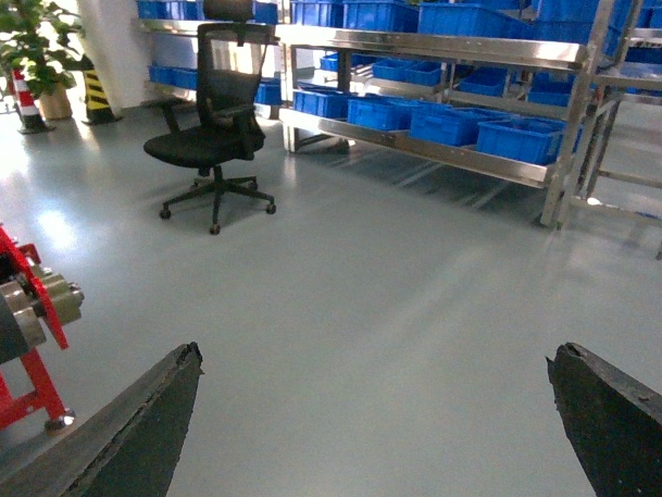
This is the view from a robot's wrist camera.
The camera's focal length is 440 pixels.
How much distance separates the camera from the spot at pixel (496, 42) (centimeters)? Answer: 204.0 centimeters
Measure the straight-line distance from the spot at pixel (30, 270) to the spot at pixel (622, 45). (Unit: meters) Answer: 2.863 meters
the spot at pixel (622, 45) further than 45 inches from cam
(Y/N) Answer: Y
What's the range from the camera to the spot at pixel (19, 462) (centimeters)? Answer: 117.4 centimeters
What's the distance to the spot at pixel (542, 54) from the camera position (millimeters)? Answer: 1930 millimeters
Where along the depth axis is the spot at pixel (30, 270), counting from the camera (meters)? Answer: 0.556 meters
